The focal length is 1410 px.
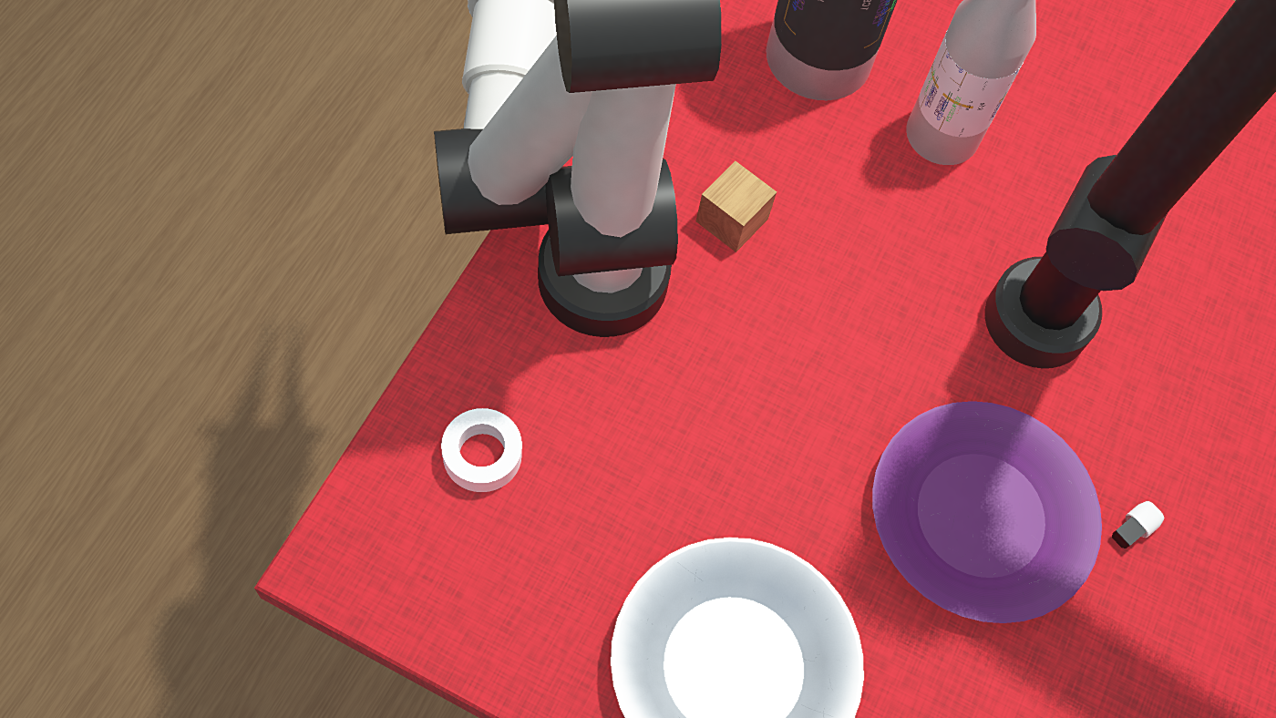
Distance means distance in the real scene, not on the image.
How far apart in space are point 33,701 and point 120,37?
2.981 feet

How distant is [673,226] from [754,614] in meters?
0.27

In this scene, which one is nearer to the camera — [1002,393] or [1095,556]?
[1095,556]

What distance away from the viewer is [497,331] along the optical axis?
1034 millimetres

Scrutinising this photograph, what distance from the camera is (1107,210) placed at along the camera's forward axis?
89.5 cm

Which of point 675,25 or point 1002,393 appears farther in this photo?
point 1002,393

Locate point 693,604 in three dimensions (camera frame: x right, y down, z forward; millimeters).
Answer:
(37, 166, 954)

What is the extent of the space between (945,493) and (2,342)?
125.9 centimetres

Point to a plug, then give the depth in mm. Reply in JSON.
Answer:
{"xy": [1138, 524], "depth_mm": 995}

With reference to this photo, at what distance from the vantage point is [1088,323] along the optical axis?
40.75 inches

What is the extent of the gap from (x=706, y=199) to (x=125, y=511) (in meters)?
0.95

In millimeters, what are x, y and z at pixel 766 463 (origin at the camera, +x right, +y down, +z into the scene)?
(92, 74, 1007)

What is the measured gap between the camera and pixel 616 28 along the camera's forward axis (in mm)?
737

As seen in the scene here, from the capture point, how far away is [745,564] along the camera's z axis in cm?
95.9

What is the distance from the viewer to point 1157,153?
0.83m

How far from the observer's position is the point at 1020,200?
1.12 meters

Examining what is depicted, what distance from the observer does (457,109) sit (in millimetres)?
1947

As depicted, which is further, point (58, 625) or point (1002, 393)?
point (58, 625)
